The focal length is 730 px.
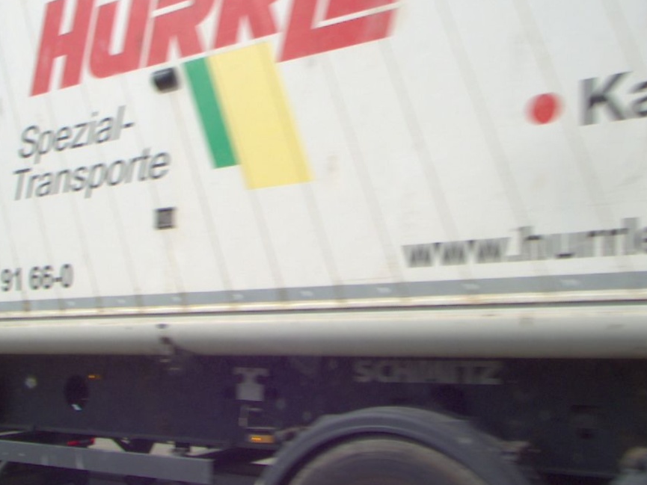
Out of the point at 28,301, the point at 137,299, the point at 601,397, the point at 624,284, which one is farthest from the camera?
the point at 28,301

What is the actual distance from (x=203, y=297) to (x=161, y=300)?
259 mm

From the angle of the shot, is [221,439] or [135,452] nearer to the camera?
[221,439]

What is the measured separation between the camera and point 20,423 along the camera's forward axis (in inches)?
197

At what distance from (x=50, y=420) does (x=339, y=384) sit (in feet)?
6.57

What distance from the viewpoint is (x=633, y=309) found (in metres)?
2.74

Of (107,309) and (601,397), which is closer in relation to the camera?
(601,397)

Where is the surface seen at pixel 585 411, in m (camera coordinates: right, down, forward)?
(1.07, 0.67, 3.06)

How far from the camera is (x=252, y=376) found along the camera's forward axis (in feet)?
11.1

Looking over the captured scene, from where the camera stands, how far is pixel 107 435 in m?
3.97

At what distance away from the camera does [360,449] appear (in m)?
3.17

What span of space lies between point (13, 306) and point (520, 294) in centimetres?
255

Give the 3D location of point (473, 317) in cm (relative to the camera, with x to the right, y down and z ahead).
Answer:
(60, 30, 301)

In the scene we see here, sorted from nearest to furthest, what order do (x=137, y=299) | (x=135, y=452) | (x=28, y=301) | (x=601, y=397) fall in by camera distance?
(x=601, y=397)
(x=137, y=299)
(x=28, y=301)
(x=135, y=452)

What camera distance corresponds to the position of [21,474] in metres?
4.43

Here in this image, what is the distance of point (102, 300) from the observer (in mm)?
3362

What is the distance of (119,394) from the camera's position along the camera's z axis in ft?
12.9

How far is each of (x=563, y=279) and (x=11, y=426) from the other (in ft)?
13.0

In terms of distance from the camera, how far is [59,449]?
3893 millimetres

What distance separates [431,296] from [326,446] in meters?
1.09

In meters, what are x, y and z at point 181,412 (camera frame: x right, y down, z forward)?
(-0.79, 0.91, 3.97)

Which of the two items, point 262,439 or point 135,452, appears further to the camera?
point 135,452

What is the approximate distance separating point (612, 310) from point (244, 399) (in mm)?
1659
